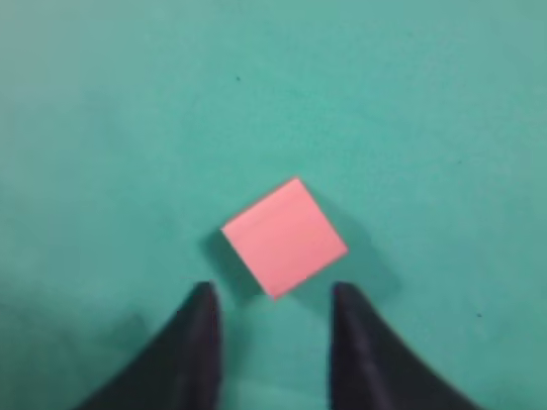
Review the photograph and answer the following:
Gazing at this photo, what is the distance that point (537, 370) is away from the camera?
266mm

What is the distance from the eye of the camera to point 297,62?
0.25 m

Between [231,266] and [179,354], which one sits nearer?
[179,354]

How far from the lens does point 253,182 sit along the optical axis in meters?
0.26

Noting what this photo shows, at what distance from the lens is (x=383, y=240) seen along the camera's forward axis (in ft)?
0.86

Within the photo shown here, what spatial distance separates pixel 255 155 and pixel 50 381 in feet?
0.53

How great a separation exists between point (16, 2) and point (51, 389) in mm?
200

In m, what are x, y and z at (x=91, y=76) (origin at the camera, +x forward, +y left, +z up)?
(0.256, 0.094, 0.067)

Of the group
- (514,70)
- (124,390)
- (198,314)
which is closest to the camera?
(124,390)

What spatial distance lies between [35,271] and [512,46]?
270 millimetres

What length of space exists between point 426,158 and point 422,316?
83 mm

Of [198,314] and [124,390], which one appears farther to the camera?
[198,314]

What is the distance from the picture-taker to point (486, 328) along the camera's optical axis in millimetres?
265

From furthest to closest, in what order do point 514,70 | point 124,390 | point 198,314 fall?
1. point 514,70
2. point 198,314
3. point 124,390

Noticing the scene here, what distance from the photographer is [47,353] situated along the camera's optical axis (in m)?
0.27

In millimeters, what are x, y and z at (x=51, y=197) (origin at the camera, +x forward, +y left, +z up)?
(259, 115, 4)

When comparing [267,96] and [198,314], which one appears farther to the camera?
[267,96]

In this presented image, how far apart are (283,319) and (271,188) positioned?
0.07 m

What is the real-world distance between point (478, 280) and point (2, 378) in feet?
0.83

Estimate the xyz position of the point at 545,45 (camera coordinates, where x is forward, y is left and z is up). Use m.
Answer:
(0.248, -0.137, 0.080)

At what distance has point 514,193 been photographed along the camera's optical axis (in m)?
0.26

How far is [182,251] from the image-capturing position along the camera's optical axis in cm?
26.4

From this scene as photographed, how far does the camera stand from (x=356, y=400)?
0.09 m
